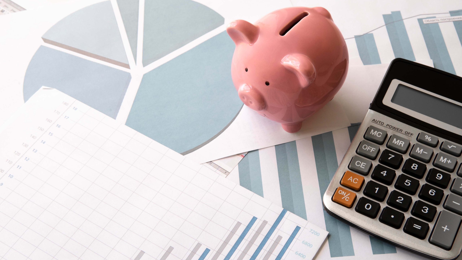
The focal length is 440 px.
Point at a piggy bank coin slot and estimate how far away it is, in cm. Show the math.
Location: (292, 23)
Edges: (279, 34), (306, 12)
Apparent size = sqrt((306 - 279)**2 + (34 - 12)**2) = 35 px
Actual size ~ 2.8 cm
Depth = focal length * actual size / apparent size = 440 * 2.8 / 35 = 35.2 cm
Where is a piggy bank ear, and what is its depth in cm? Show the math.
Location: (300, 68)
Edges: (287, 54), (313, 81)
Apparent size = sqrt((313 - 287)**2 + (81 - 54)**2) = 37 px
Actual size ~ 2.7 cm
Depth = focal length * actual size / apparent size = 440 * 2.7 / 37 = 32.1 cm
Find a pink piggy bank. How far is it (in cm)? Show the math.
Location: (288, 64)
Edges: (247, 105), (331, 18)
Apparent size = sqrt((331 - 247)**2 + (105 - 18)**2) = 121 px
Actual size ~ 9.6 cm
Depth = focal length * actual size / apparent size = 440 * 9.6 / 121 = 34.9 cm
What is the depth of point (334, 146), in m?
0.413
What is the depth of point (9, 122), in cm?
42.1
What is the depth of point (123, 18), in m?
0.499
